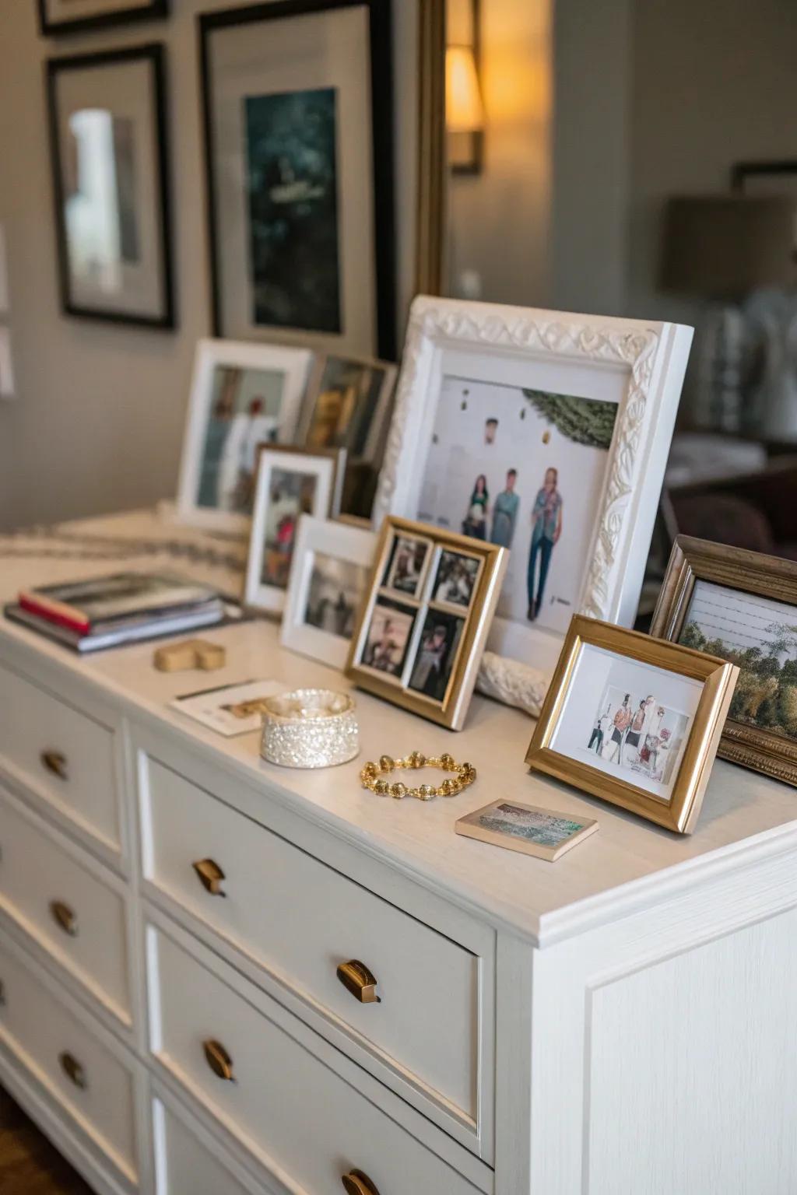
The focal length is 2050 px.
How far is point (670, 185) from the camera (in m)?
1.561
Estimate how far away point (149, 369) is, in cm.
247.5
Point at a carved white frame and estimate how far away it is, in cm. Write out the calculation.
Position in the image: (627, 457)
Edge pixels: (527, 310), (538, 708)
Span in the image = sqrt((538 - 527)^2 + (708 - 310)^2) = 398 px
Actual span: about 30.4 cm
Distance from the camera = focal length * actual span / span in the image = 2050 * 30.4 / 398 = 156.6 cm
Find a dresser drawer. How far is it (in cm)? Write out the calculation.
Position in the image: (321, 934)
Edge pixels: (146, 798), (475, 1056)
Span in the image = sqrt((475 - 146)^2 + (1056 - 798)^2) = 418 px
Actual span: about 30.4 cm
Distance from the camera = focal length * actual span / span in the image = 2050 * 30.4 / 418 = 149.1 cm
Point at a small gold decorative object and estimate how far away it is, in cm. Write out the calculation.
Position in the image: (415, 764)
Edge pixels: (359, 777), (475, 776)
Span in the image = sqrt((475 - 359)^2 + (777 - 776)^2) = 116 px
Actual span: about 8.2 cm
Distance from the camera = focal length * actual span / span in the image = 2050 * 8.2 / 116 = 144.9 cm
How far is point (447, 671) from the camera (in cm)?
156.9
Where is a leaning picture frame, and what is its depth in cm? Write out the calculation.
Position in the image: (549, 443)
Edge pixels: (521, 307), (535, 713)
Span in the image = sqrt((535 - 521)^2 + (713 - 307)^2) = 406 px
Actual span: about 31.6 cm
Distance from the camera = focal length * actual span / span in the image = 2050 * 31.6 / 406 = 159.6 cm
